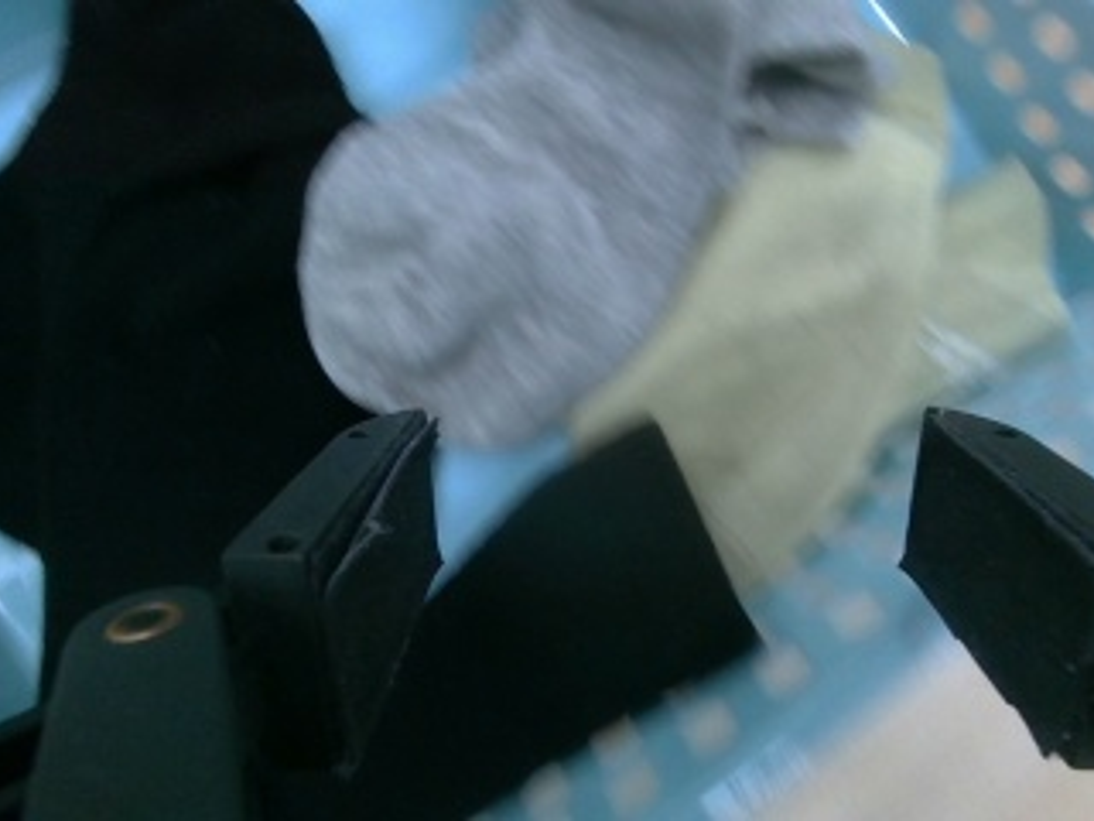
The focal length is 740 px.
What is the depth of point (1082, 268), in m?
0.192
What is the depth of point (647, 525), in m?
0.164
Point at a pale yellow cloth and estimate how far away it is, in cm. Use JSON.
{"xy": [784, 367], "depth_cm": 18.0}
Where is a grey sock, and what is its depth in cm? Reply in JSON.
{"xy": [507, 210], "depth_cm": 16.0}
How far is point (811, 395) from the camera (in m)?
0.174
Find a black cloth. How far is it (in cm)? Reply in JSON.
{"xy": [104, 395], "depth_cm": 15.7}
